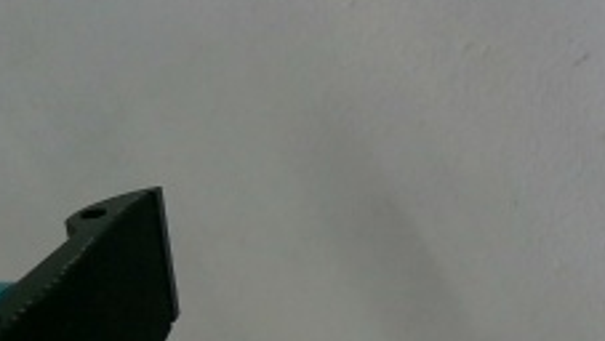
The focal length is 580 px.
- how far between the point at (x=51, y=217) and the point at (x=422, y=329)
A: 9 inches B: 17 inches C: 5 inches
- C: 5 inches
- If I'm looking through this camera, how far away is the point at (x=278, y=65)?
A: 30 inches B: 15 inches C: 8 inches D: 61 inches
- C: 8 inches
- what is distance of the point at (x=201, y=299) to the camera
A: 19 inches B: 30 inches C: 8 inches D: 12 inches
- C: 8 inches
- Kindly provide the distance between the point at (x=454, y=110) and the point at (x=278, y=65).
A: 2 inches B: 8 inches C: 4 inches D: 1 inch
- A: 2 inches
